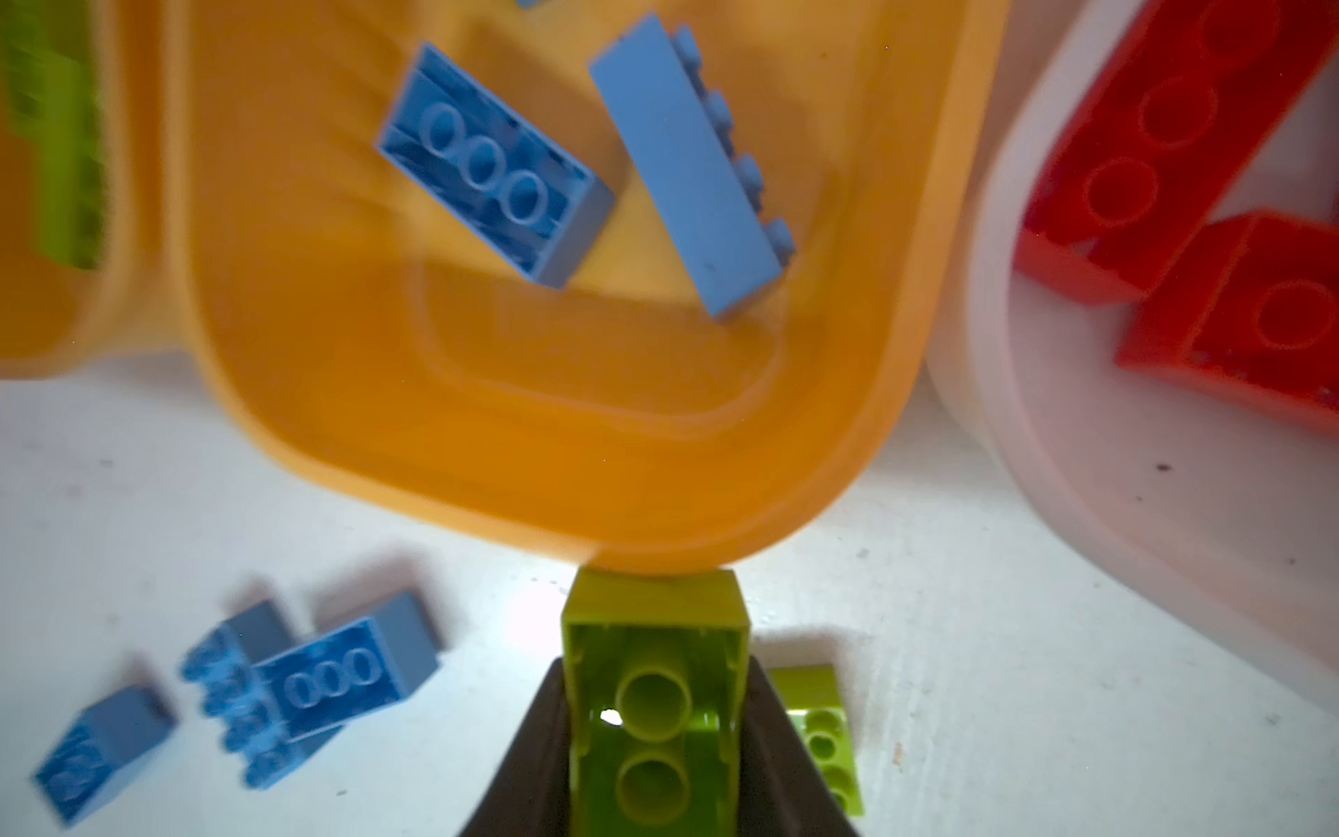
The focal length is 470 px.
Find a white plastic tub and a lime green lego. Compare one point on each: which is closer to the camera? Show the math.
White plastic tub: pixel (1192, 492), depth ~ 11.9 cm
Lime green lego: pixel (653, 635), depth ~ 7.9 cm
Comparison: 7.9 < 11.9
Closer to the camera: lime green lego
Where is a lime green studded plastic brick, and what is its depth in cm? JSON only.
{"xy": [806, 687], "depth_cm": 14.1}
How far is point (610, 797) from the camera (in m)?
0.081
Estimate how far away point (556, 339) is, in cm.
15.6
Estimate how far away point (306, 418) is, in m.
0.121
